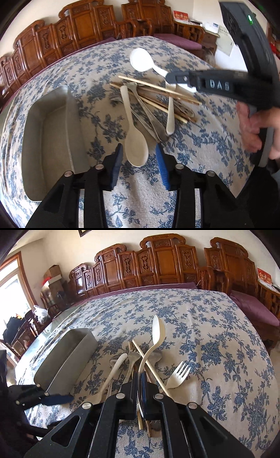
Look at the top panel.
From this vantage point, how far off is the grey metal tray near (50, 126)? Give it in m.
0.182 m
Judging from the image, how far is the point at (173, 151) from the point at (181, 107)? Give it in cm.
9.1 cm
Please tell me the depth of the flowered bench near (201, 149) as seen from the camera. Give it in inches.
6.0 in
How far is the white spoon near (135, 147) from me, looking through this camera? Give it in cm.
15.0 cm
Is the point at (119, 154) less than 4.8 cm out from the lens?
No
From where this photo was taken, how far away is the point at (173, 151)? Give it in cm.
15.5 cm
